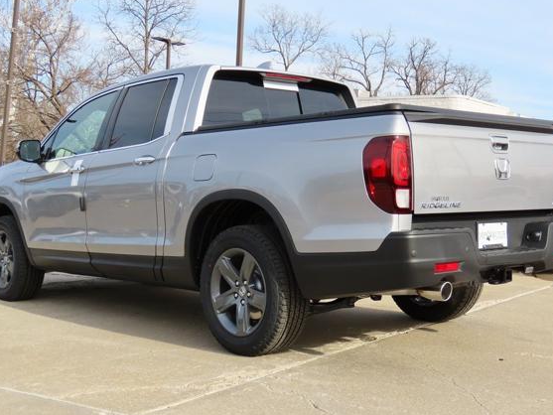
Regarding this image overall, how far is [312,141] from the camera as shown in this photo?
4234mm

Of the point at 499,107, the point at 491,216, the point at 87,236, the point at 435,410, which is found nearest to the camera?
the point at 435,410

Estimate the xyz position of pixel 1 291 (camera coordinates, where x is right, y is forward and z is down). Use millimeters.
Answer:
(-2626, 6875, 801)

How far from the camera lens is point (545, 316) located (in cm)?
640

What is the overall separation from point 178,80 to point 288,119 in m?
1.39

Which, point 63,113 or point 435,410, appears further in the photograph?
point 63,113

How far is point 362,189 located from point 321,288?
667 millimetres

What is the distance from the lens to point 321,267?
4200 millimetres

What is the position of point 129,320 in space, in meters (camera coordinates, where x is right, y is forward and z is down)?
(-1.23, 6.00, 0.94)

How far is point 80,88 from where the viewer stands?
29.8 m

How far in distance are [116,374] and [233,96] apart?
2.31 meters

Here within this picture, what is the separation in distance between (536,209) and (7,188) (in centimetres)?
487

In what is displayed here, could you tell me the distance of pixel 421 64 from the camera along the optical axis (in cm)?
5844

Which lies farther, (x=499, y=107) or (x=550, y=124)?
(x=499, y=107)

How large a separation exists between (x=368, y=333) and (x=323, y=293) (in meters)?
1.41

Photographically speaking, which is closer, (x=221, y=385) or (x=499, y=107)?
(x=221, y=385)

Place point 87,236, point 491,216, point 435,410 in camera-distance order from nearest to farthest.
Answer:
1. point 435,410
2. point 491,216
3. point 87,236

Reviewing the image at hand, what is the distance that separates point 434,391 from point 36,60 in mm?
28169

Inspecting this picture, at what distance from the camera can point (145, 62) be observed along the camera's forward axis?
29275 mm

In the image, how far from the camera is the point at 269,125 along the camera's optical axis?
4543 millimetres

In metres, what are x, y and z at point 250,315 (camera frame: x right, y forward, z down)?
(-0.17, 4.71, 0.71)

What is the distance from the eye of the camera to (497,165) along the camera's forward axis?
4.46 metres

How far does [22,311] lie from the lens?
638 cm
